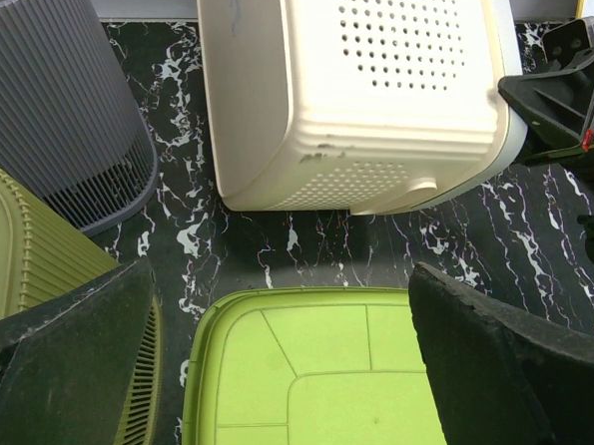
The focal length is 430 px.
[INFO] L/R of the cream perforated basket at pixel x=358, y=57 w.r.t. gripper: Right
[INFO] the grey ribbed bin at pixel x=0, y=85 lateral side vs the fingertips: Left
[INFO] forward distance from the fingertips along the tool axis to the lime-green container at pixel x=305, y=379: 5.8 centimeters
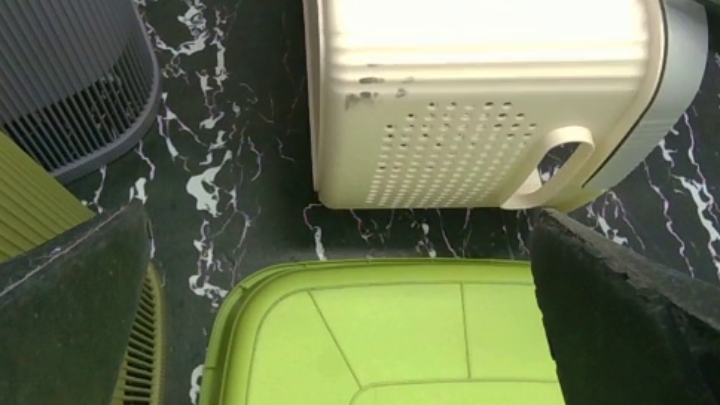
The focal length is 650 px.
[INFO] L/R of the cream perforated basket at pixel x=508, y=46 w.r.t. gripper: Right
[INFO] the lime-green container at pixel x=381, y=383 lateral side vs the fingertips: Right
[INFO] forward distance from the fingertips along the tool axis to the lime-green container at pixel x=381, y=383: 6.2 centimeters
